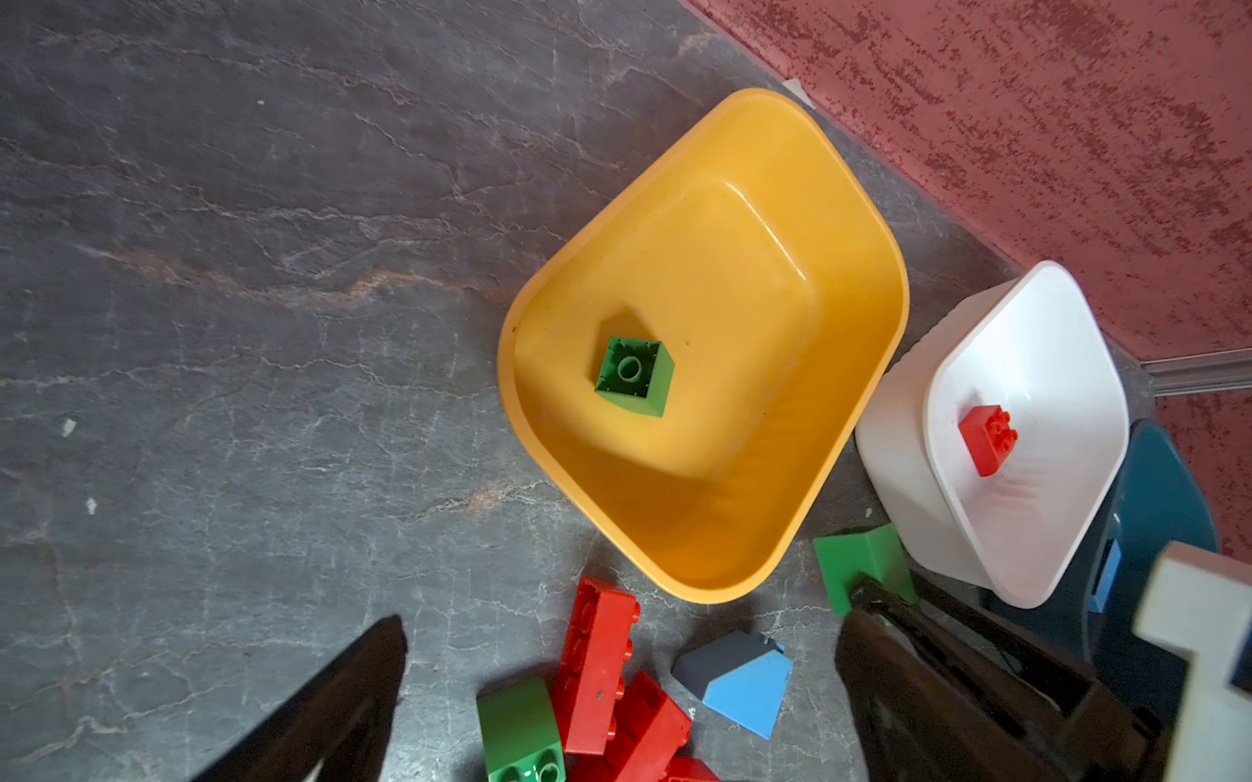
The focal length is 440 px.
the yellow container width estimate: 16 centimeters
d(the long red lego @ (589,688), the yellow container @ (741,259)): 25 centimeters
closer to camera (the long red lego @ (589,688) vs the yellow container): the long red lego
